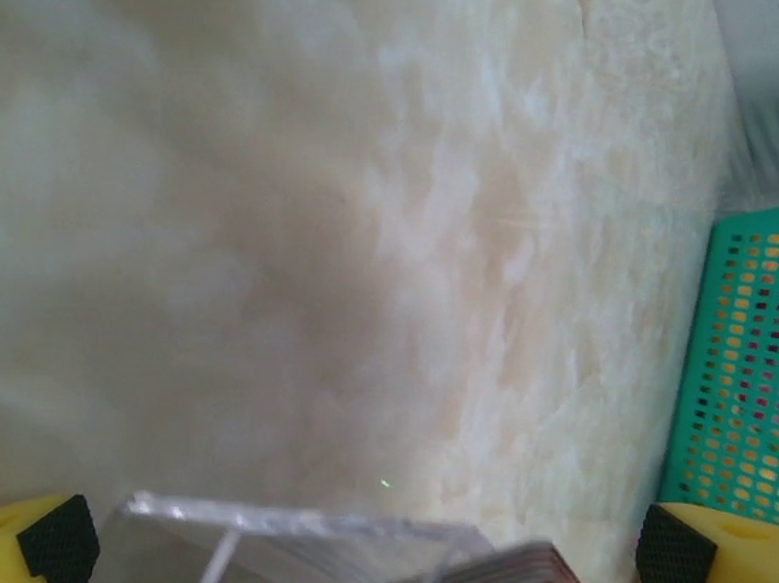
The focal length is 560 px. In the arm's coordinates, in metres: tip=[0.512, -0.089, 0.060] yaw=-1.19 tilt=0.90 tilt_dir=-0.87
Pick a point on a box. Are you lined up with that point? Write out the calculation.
Box: pixel (286, 546)
Spot straight below the gripper: (215, 456)
Gap right in the image ≈ 0.020 m
Gap up in the image ≈ -0.032 m
Image right, in the arm's axes = (cos(yaw), sin(yaw)) = (cos(-1.19), sin(-1.19)) = (0.372, -0.928)
Image up, in the arm's axes = (-sin(yaw), cos(yaw)) = (0.928, 0.372)
Move = gap right × image right + gap up × image up = 0.020 × (0.372, -0.928) + (-0.032) × (0.928, 0.372) = (-0.022, -0.030) m
Target = tip + move = (0.512, -0.089) + (-0.022, -0.030) = (0.490, -0.119) m
Length of the move = √((-0.022)² + (-0.030)²) = 0.037 m
Lined up (within 0.02 m)? 0.037 ≥ 0.02, so no
